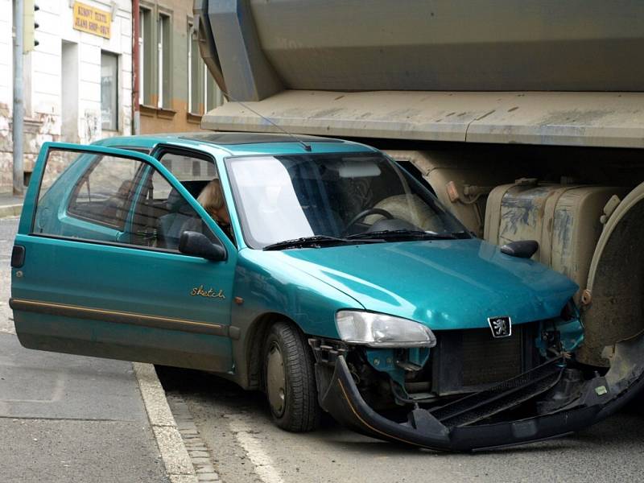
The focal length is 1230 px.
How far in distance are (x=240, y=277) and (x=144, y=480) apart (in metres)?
1.63

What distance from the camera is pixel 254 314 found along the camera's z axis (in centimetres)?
634

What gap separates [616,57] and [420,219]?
1453 mm

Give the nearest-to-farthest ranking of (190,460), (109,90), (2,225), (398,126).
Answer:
(190,460)
(398,126)
(2,225)
(109,90)

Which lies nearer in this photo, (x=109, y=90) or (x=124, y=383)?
(x=124, y=383)

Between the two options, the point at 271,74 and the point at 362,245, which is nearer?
the point at 362,245

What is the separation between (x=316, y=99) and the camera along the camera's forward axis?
9.58 m

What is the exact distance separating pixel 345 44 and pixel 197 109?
26.5 m

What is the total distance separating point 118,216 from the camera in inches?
288

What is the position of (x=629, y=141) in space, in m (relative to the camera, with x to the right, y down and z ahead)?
(1.66, -0.54, 6.66)

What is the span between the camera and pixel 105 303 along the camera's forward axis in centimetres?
702

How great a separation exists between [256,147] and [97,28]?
74.9 feet

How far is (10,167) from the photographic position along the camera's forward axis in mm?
24391

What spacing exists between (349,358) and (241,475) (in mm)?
810

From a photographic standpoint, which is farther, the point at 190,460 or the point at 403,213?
the point at 403,213

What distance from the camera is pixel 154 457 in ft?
17.7

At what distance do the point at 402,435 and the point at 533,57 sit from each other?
2.97 m

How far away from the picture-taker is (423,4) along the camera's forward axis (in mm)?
8078

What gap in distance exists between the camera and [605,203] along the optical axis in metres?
7.07

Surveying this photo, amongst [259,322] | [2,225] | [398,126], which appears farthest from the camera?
[2,225]

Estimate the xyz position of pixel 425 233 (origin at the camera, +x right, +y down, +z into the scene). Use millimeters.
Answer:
(599, -49, 7145)

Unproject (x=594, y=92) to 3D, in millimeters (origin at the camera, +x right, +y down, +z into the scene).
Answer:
(1616, -886, 7320)

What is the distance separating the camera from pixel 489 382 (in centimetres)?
611
